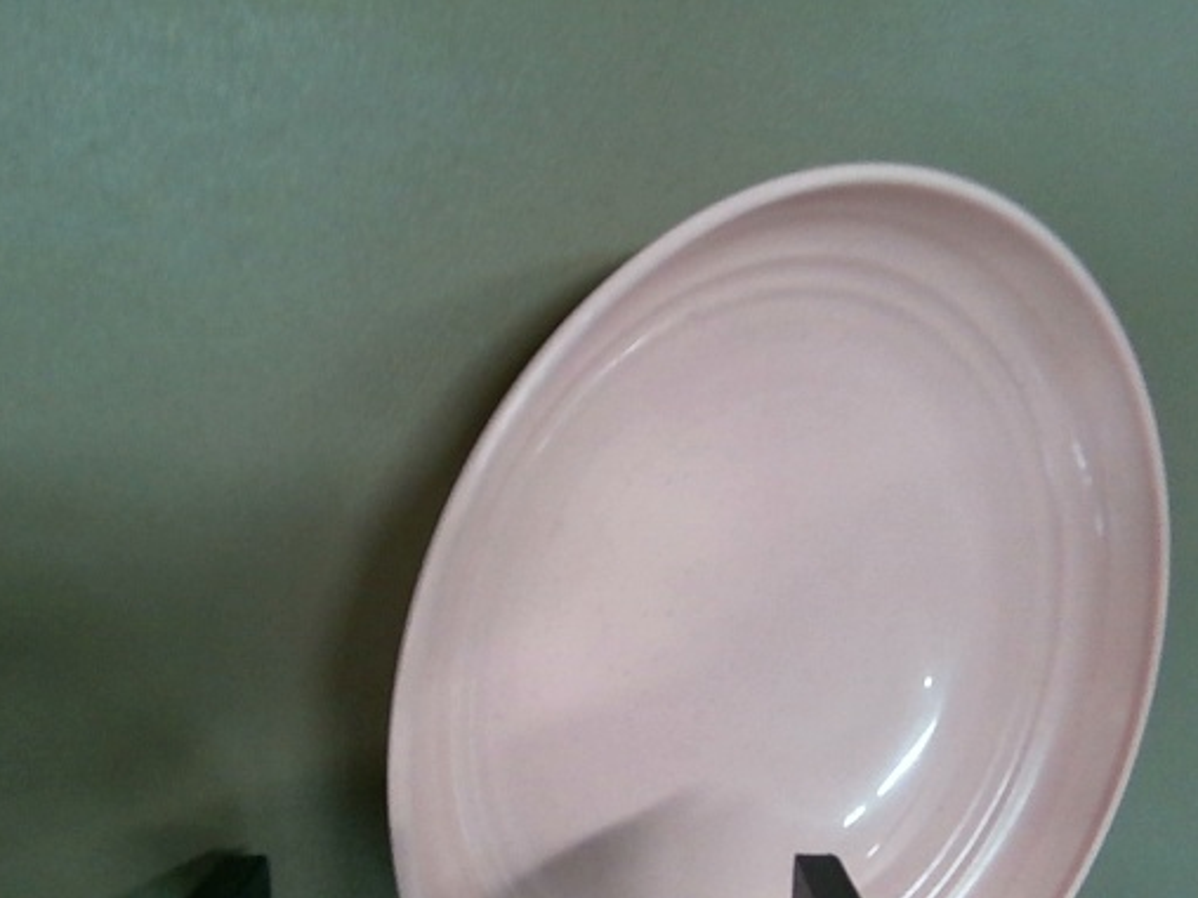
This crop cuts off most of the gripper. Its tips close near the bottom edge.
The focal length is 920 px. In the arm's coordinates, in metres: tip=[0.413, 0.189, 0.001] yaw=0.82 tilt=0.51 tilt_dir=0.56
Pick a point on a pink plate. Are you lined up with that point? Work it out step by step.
Pink plate: at (795, 569)
Where the gripper would land: (527, 872)
Offset right in the picture ≈ 0.067 m
Offset up in the picture ≈ 0.046 m
Picture right, in the arm's axes = (cos(yaw), sin(yaw)) = (cos(0.82), sin(0.82)) = (0.682, 0.731)
Picture up, in the arm's axes = (-sin(yaw), cos(yaw)) = (-0.731, 0.682)
Move = offset right · picture right + offset up · picture up = 0.067 · (0.682, 0.731) + 0.046 · (-0.731, 0.682) = (0.012, 0.080) m
Goal = tip + move = (0.413, 0.189) + (0.012, 0.080) = (0.425, 0.269) m
Distance to move = √(0.012² + 0.080²) = 0.081 m
Lined up (within 0.02 m)? 0.081 ≥ 0.02, so no
